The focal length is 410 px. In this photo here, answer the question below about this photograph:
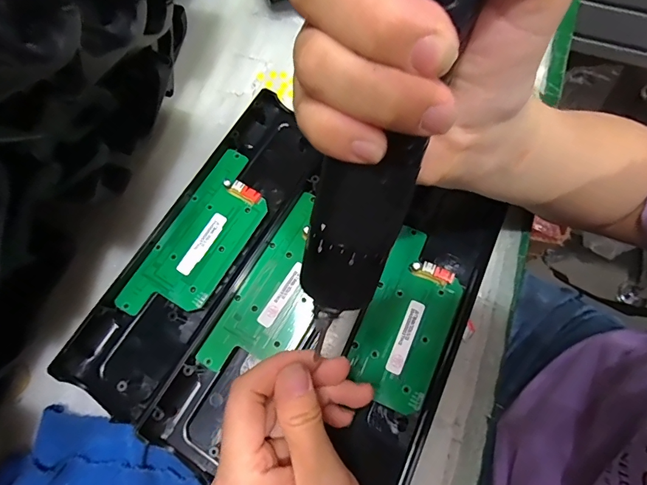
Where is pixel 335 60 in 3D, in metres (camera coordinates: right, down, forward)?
(0.003, -0.050, 0.112)

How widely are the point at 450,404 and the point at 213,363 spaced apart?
0.518ft

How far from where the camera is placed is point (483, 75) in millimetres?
131

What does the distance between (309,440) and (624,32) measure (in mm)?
489

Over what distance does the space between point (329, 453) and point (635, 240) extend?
27.3cm

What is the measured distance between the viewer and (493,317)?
28.5 cm

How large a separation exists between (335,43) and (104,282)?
25.2cm

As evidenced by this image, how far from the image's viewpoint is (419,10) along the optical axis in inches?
4.01

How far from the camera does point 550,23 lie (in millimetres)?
117

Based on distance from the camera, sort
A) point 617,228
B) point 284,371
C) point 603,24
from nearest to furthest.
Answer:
point 284,371
point 617,228
point 603,24

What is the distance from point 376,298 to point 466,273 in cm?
6.8

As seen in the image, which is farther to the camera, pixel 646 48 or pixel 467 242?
pixel 646 48

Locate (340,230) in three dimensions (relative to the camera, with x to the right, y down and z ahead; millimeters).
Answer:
(6, -4, 148)

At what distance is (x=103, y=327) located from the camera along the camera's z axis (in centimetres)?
28.0

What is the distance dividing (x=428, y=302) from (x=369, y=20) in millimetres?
204

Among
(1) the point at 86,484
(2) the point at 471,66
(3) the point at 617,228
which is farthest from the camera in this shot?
(3) the point at 617,228

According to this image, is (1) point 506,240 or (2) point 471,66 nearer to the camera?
(2) point 471,66

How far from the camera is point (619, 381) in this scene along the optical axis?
281 mm

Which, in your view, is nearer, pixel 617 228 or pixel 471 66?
pixel 471 66

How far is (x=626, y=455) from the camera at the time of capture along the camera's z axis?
243 mm

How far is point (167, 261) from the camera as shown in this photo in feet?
0.937

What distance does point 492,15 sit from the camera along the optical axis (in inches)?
4.73

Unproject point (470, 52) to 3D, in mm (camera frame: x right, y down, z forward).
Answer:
(47, -60, 129)
